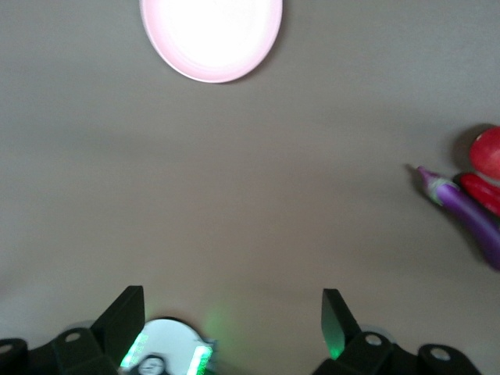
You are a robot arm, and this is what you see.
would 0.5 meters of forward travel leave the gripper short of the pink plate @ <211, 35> No
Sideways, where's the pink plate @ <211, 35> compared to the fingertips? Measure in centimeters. 5.1 centimeters left to line up with the pink plate @ <211, 35>.
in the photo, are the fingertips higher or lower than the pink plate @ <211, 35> The fingertips are lower in the photo.
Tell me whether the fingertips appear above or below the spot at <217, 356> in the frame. In the frame, the fingertips are above the spot at <217, 356>.
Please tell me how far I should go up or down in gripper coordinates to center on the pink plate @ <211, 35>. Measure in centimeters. The gripper's vertical error to the pink plate @ <211, 35>, expressed in its own frame, is 26.5 centimeters up.
